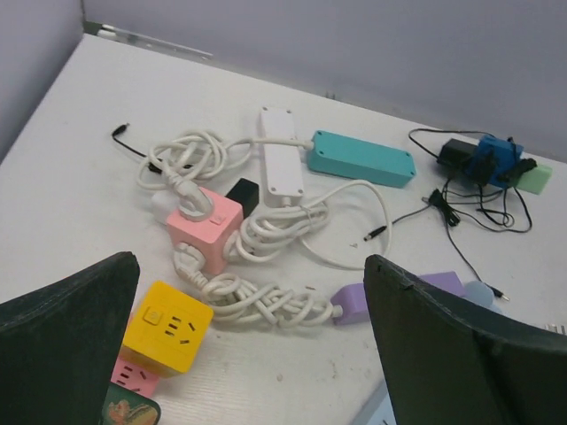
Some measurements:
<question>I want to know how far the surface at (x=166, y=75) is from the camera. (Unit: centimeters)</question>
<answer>59.3 centimeters.</answer>
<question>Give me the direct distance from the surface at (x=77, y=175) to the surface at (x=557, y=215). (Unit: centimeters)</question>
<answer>73.8 centimeters.</answer>
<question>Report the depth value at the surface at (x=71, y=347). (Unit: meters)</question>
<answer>0.096 meters.</answer>
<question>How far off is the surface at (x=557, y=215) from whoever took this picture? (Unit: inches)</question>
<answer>25.8 inches.</answer>
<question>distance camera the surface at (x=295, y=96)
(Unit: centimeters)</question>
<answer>64.4 centimeters.</answer>
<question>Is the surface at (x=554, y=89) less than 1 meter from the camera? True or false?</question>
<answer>True.</answer>
